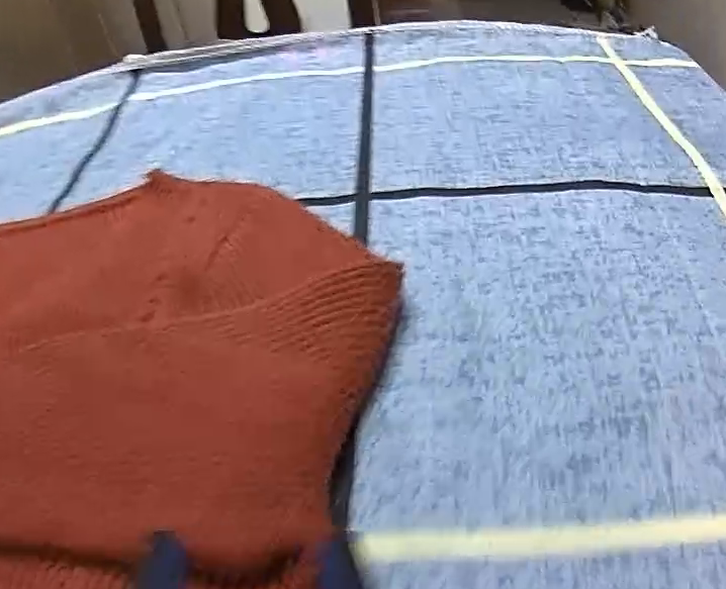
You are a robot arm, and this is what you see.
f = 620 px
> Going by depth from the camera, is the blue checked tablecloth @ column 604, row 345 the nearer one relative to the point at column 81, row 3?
Yes
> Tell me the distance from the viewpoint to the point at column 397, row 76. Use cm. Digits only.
36.2
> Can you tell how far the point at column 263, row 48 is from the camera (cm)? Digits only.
40.5
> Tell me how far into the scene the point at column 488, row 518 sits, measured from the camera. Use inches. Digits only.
5.9
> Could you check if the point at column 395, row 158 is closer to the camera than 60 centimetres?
Yes
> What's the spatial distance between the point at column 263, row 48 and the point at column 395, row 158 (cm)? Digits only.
17.8
